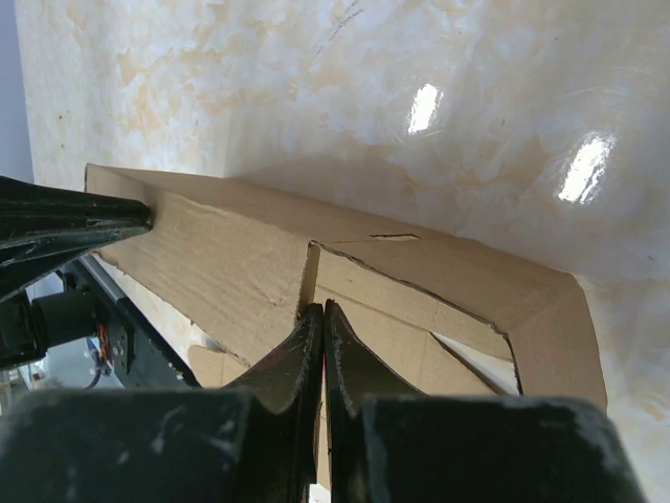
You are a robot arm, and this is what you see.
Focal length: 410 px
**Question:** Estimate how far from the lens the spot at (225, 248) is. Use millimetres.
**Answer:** Depth: 144 mm.

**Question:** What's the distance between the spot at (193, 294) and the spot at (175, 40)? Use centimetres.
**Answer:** I get 23.1 cm.

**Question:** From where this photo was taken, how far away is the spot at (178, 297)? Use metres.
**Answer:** The camera is 0.168 m from the spot at (178, 297).

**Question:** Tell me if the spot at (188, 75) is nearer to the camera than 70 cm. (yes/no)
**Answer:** Yes

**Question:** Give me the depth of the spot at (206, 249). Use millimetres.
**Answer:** 152 mm or so.

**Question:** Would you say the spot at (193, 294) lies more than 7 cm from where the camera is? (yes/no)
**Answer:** Yes

